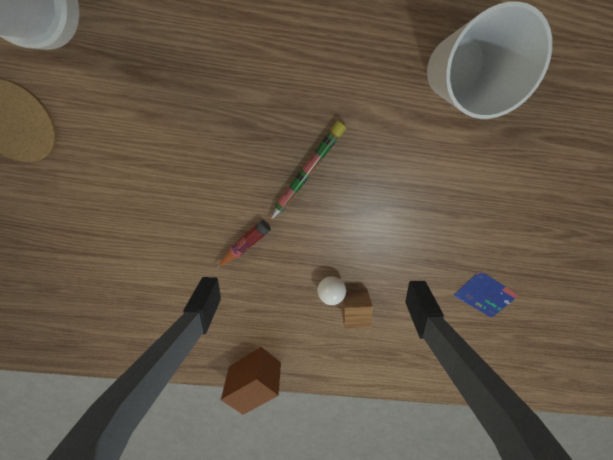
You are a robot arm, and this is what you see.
- I need to know if the ball at pixel 331,290 is closer than 70 cm to the camera. (Y/N)
- Y
- Which is the more faraway one, the point at 533,204 or the cup at pixel 493,60?
- The point at 533,204, by depth.
- How far away does the coaster at pixel 25,124 sit from the point where this was shot?
- That's 33.3 cm.
- Is the camera closer to the card at pixel 485,294 than to the marker at pixel 309,167? (Y/N)
- N
- Does the point at 220,389 or the block at pixel 357,309 sit farther from the camera?
- The point at 220,389 is more distant.
